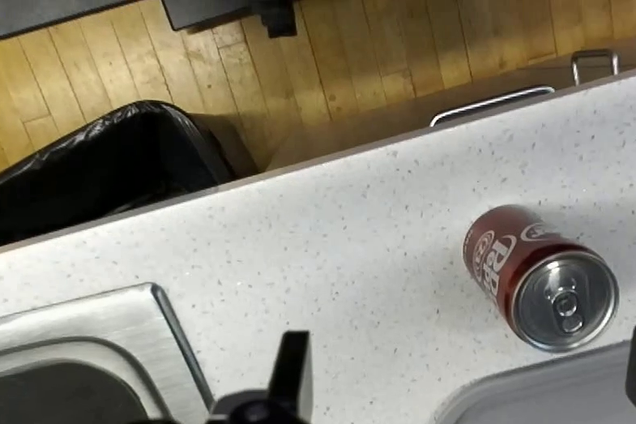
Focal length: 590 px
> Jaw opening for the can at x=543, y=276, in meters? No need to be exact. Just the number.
0.05
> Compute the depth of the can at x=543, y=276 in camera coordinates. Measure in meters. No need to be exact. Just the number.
0.30
